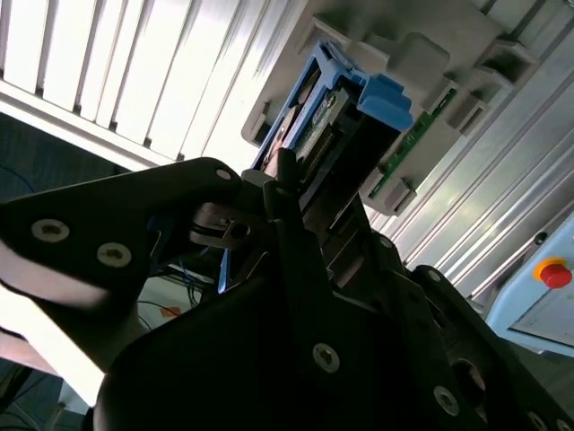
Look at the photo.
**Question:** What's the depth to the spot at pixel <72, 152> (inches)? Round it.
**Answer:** 51 inches.

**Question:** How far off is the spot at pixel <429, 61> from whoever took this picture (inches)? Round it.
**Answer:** 8 inches.

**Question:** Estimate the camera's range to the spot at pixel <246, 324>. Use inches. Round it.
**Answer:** 3 inches.

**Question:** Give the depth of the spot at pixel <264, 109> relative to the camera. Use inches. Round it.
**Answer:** 14 inches.

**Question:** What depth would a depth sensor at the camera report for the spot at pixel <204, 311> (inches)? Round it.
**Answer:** 3 inches.

